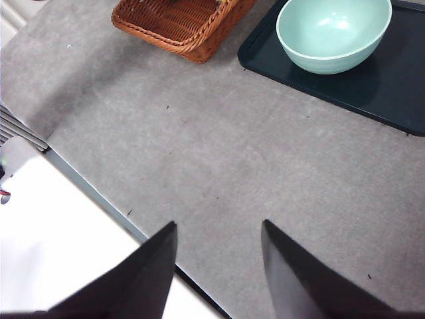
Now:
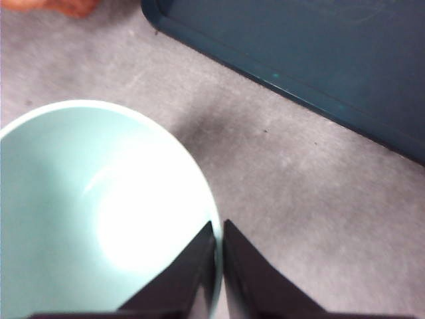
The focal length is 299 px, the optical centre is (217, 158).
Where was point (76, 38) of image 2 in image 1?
[197, 74]
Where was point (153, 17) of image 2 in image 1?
[244, 61]
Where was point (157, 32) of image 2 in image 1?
[244, 69]
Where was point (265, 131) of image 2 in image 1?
[307, 117]
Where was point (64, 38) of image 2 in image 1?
[191, 74]
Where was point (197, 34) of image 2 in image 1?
[269, 68]
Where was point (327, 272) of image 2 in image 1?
[344, 191]
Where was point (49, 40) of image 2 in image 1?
[182, 75]
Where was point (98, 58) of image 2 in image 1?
[210, 83]
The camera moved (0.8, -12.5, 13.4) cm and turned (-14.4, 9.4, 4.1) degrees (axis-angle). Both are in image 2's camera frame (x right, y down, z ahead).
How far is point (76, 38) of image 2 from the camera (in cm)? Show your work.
In image 1: (197, 74)
Lens distortion: small
With the camera's turn undone = (197, 74) rotated by (14.4, -9.4, -4.1) degrees = (131, -15)
Shift in x = 131 - 76 = 55 px
Pixels from centre = 131 - 217 = -86 px
Depth = (focal length · move right - pixels from centre · move ahead) / shift = (299 · 0.8 - (-86) · 13.4) / 55 = (239.2 - (-1152.4)) / 55 = 1391.6 / 55 = 25.3 cm
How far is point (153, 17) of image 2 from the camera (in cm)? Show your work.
In image 1: (244, 61)
Lens distortion: small
With the camera's turn undone = (244, 61) rotated by (14.4, -9.4, -4.1) degrees = (184, -32)
Shift in y = -32 - 17 = -49 px
Pixels from centre = -32 - 158 = -190 px
Depth = (focal length · move down - pixels from centre · move ahead) / shift = (299 · (-12.5) - (-190) · 13.4) / (-49) = (-3737.5 - (-2546)) / (-49) = -1191.5 / (-49) = 24.3 cm
